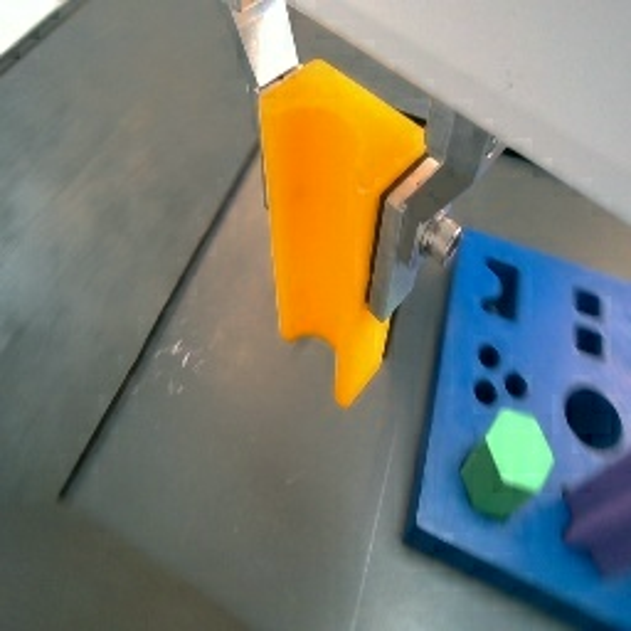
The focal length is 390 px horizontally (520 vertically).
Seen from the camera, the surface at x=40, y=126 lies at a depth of 34.8 centimetres.
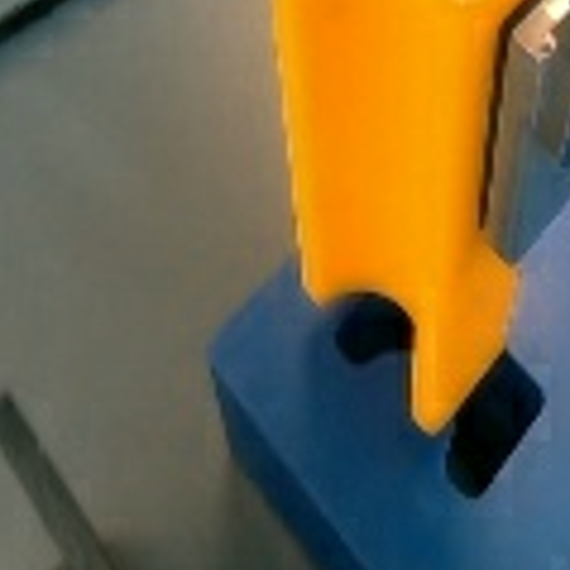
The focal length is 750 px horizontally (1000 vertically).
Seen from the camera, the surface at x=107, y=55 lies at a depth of 32.4 centimetres.
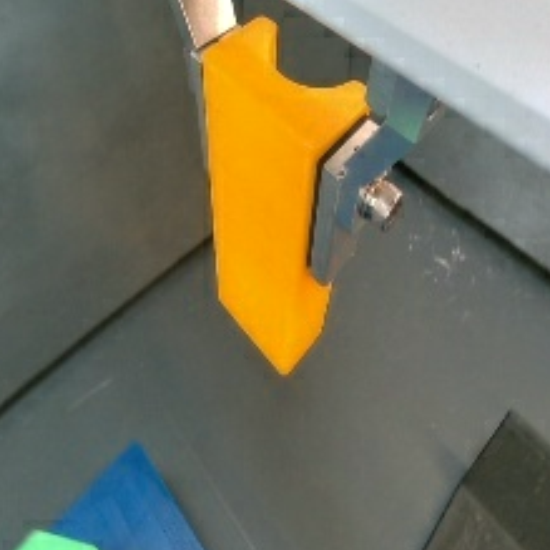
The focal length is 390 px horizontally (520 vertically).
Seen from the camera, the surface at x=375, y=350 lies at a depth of 26.8 centimetres.
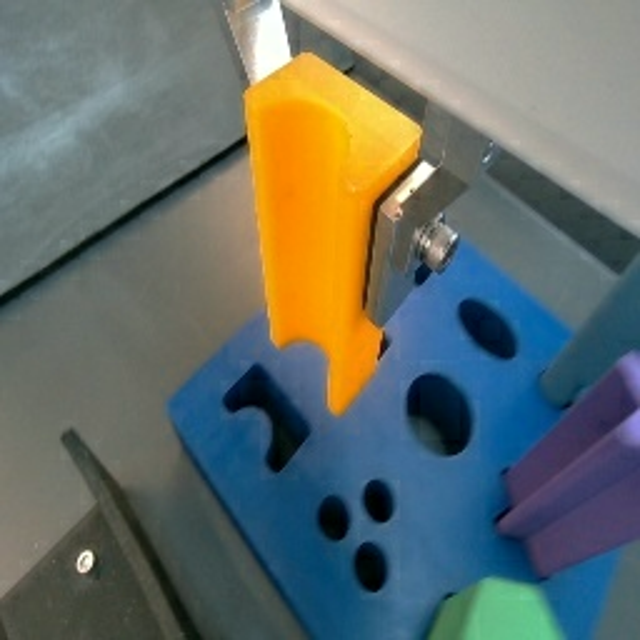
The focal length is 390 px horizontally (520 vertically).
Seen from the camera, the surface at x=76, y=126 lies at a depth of 34.0 centimetres.
